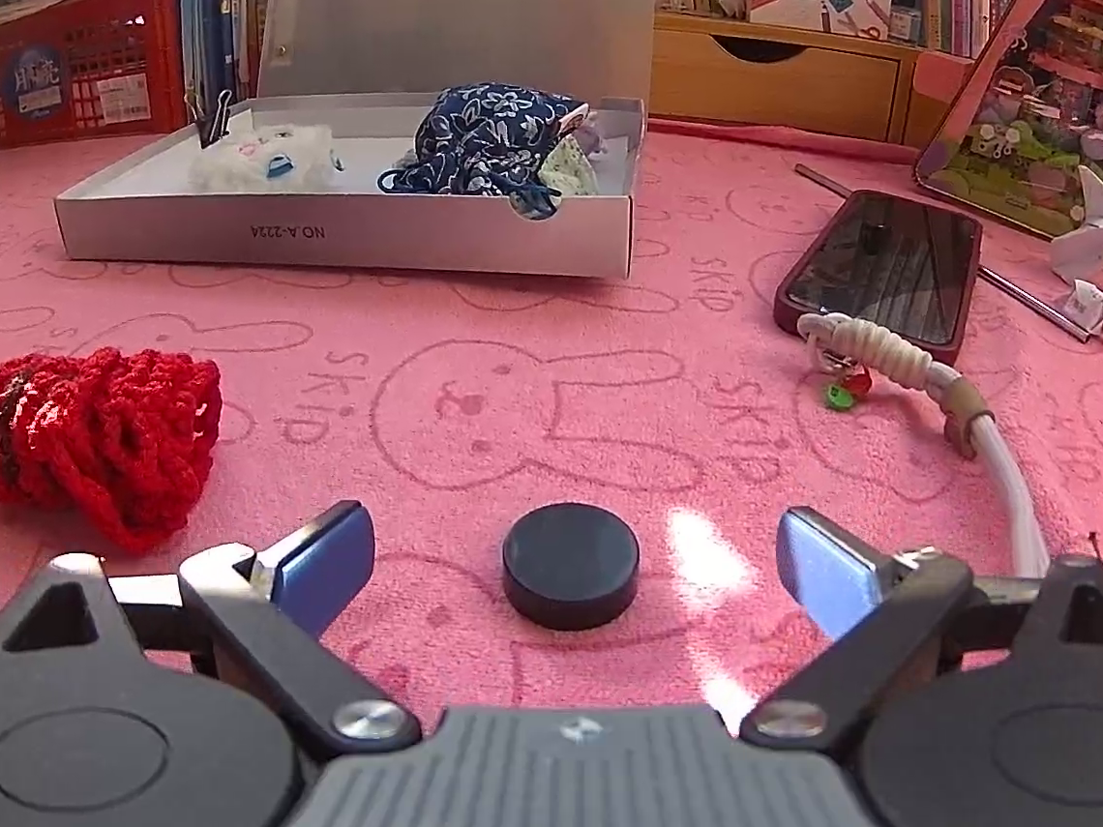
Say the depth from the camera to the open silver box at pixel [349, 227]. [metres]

I'd say 0.289 m.

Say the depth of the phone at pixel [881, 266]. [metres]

I'd say 0.308 m.

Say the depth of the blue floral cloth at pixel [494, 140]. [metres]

I'd say 0.297 m.

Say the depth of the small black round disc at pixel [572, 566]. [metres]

I'd say 0.161 m.

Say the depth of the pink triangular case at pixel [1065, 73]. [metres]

I'd say 0.366 m.

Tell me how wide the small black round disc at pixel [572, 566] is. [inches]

I'd put it at 1.2 in.

